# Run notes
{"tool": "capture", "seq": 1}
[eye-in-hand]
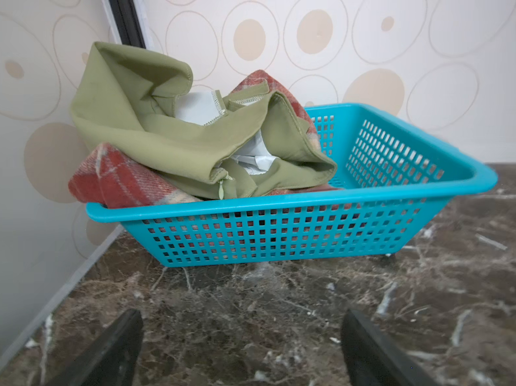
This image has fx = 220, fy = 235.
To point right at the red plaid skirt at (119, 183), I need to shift 95 millimetres to the left and 17 millimetres up.
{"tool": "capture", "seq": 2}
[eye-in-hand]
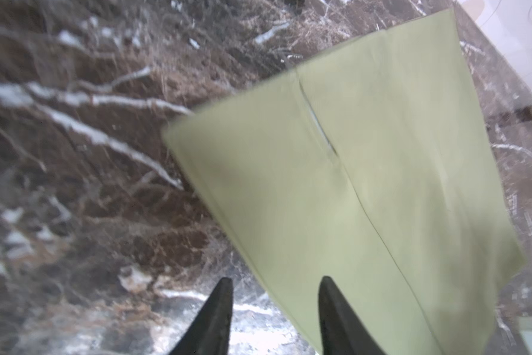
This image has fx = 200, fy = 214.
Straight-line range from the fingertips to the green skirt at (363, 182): 142 millimetres.
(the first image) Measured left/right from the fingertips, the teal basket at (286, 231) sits 47 millimetres to the right.
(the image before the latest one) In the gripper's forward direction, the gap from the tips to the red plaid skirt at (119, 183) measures 101 millimetres.
